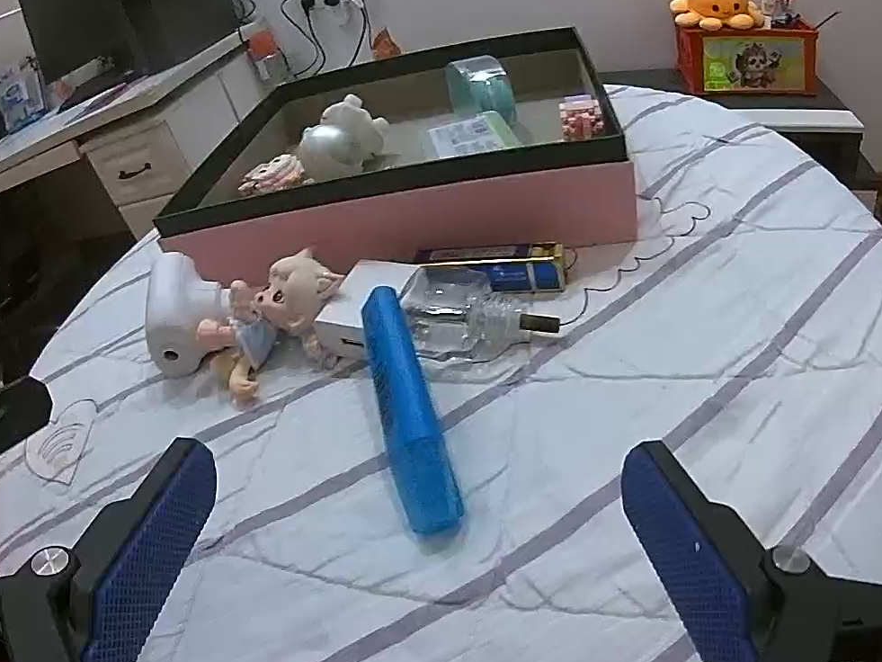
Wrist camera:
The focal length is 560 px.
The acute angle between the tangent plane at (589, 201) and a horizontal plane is 87°.
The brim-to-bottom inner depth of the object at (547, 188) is 2.0 inches.
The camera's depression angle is 41°.
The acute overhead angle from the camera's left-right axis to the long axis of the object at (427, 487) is 79°.
